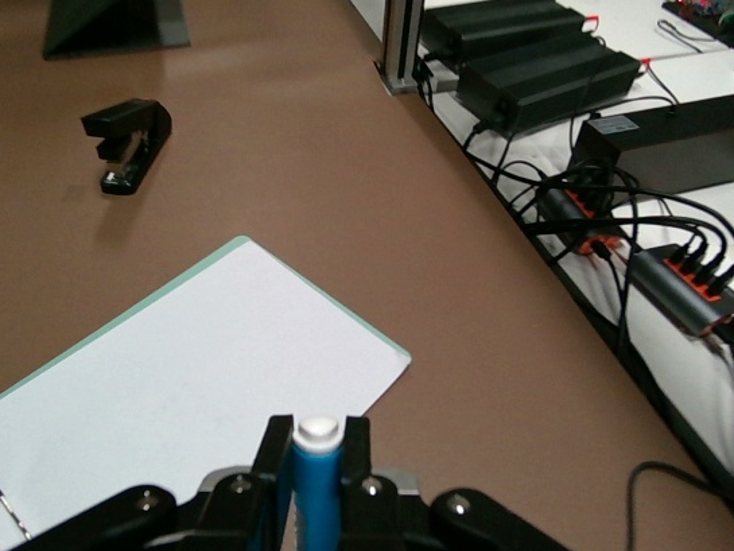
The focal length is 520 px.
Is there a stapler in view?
Yes, there's a black stapler.

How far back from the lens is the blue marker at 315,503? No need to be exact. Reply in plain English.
15 cm, roughly.

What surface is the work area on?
A flat brown tabletop.

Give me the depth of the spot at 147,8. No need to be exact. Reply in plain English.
87 cm.

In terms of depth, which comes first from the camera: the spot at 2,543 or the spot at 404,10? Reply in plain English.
It looks like the spot at 2,543 is nearer.

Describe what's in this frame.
A gripper holds a blue cylindrical object with a white top over a brown surface with a white sheet and a black stapler, and black boxes and cables sit off to the right.

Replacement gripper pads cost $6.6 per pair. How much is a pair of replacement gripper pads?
$6.6 per pair

